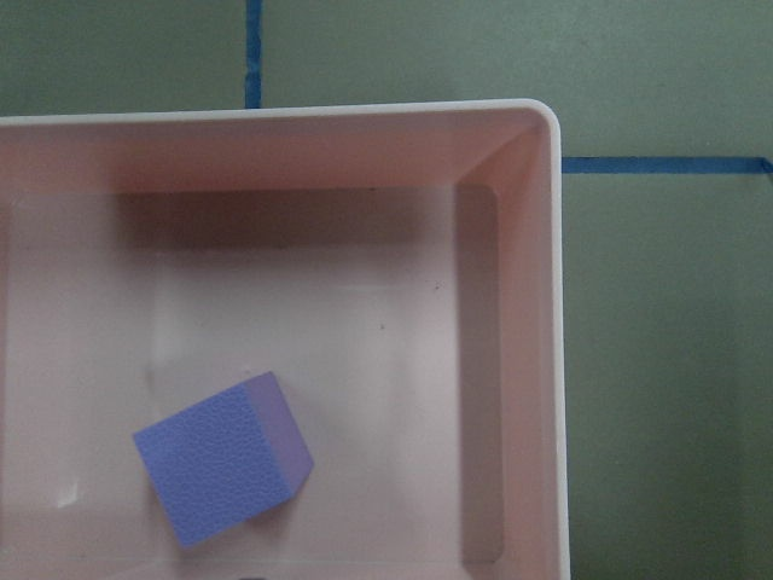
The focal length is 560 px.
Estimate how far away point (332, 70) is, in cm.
34.8
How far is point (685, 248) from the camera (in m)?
0.332
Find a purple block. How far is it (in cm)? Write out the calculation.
Pixel: (230, 458)
Edges: (157, 491), (296, 426)
Apparent span = √((296 − 157)² + (491 − 426)²) = 153 px
Real span ≈ 7.9 cm
Distance from the camera = focal length × real span ÷ apparent span = 560 × 7.9 ÷ 153 = 28.9 cm
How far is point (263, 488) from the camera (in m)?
0.275
